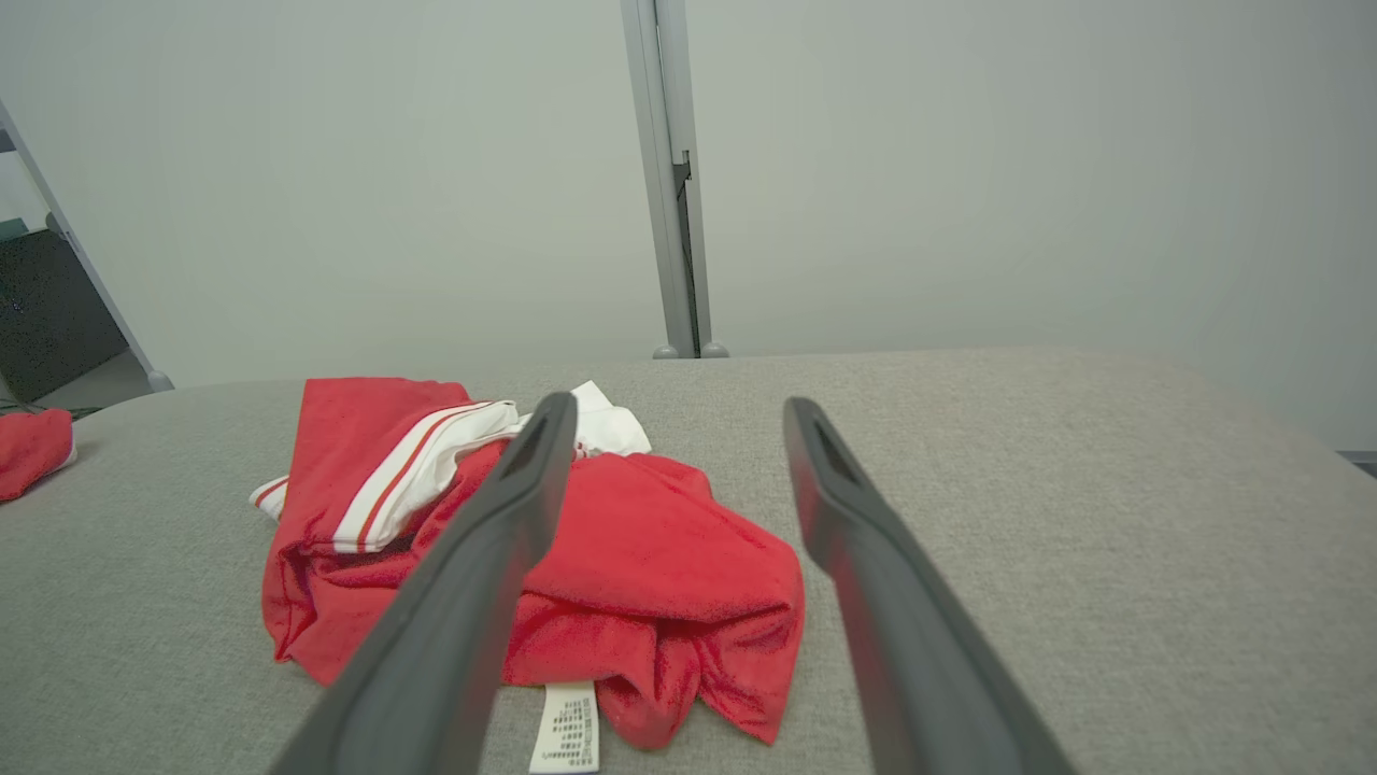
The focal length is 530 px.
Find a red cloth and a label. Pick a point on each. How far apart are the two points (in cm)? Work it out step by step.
Red cloth: pixel (662, 599), depth: about 18.6 cm
Label: pixel (566, 741), depth: about 18.1 cm
Offset in the image plane: about 5.9 cm
Depth offset = 18.6 - 18.1 = 0.5 cm
Distance = sqrt(offset in the image plane^2 + depth offset^2) = sqrt(5.9^2 + 0.5^2) = 5.9 cm
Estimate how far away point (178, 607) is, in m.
0.251
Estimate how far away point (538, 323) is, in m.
0.763
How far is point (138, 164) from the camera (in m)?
0.734
